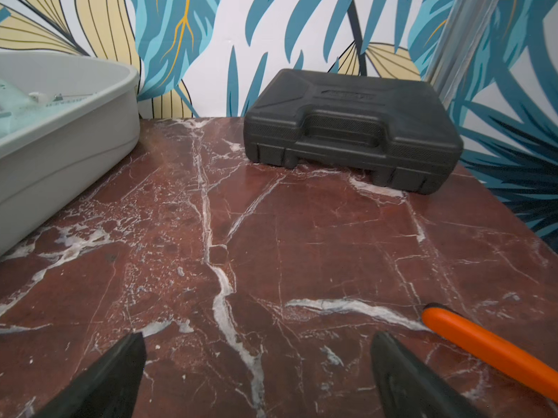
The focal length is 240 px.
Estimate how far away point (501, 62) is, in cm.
32.2
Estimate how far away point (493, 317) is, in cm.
18.2
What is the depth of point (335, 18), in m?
0.368
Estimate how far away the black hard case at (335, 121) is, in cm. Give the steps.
True size ≈ 22.3 cm
Edge pixels: (251, 107), (462, 144)
Size in pixels = √((462 − 251)² + (144 − 107)²) = 214 px
Depth = focal length × true size ÷ size in pixels = 240 × 22.3 ÷ 214 = 25.0 cm
